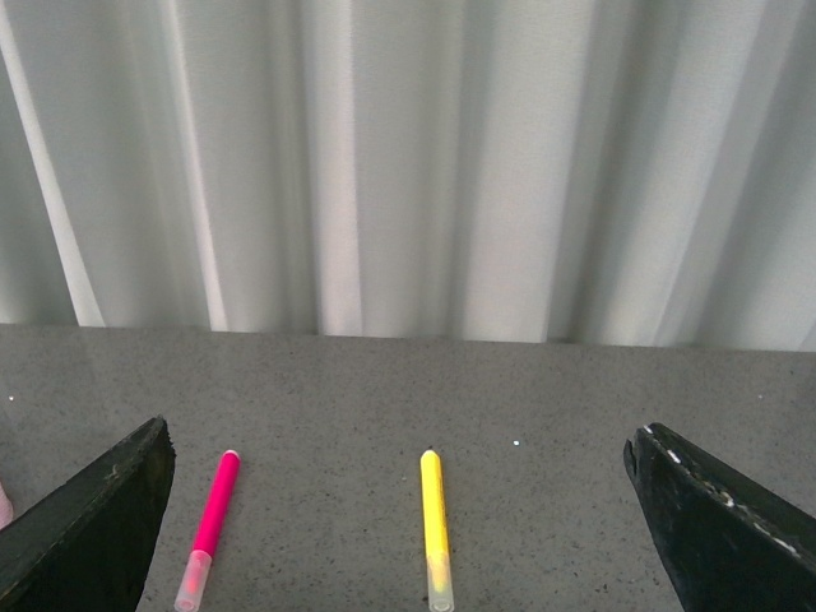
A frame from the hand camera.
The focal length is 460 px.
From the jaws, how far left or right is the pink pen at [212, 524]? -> The off-center distance of the pink pen at [212, 524] from the gripper centerline is 0.109 m left.
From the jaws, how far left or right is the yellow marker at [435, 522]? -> The off-center distance of the yellow marker at [435, 522] from the gripper centerline is 0.058 m right.
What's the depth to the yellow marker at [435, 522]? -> From where the picture was taken, the yellow marker at [435, 522] is about 0.336 m away.
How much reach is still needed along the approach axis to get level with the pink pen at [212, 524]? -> In the gripper's forward direction, the gap from the tips to the pink pen at [212, 524] measures 0.139 m.
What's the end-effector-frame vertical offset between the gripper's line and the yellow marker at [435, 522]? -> In the eye-in-hand camera, the up/down gap between the gripper's aim and the yellow marker at [435, 522] is 0.231 m down.
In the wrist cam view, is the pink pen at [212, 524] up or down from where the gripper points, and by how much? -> Measured in the wrist cam image, the pink pen at [212, 524]'s vertical distance from the end effector's aim line is 0.236 m down.
